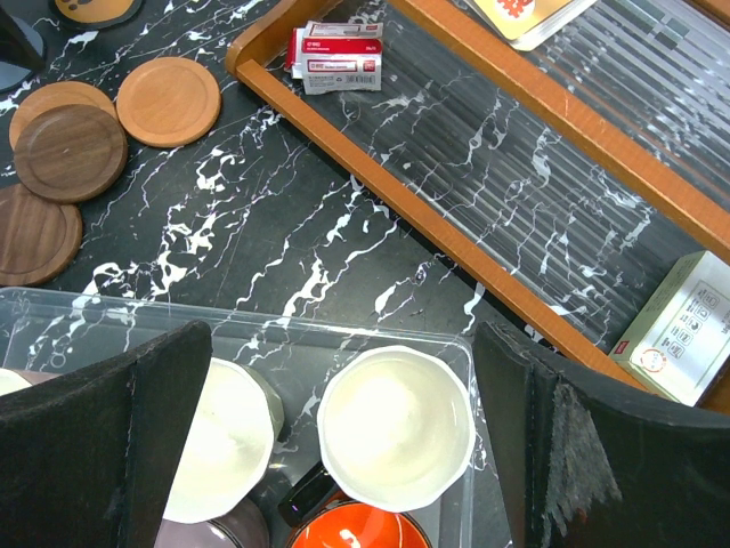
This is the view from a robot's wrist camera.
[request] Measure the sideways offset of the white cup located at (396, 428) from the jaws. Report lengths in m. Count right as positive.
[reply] 0.025
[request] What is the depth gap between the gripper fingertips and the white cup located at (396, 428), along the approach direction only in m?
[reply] 0.013
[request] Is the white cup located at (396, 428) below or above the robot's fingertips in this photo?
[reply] below
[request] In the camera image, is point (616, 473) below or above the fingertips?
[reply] below
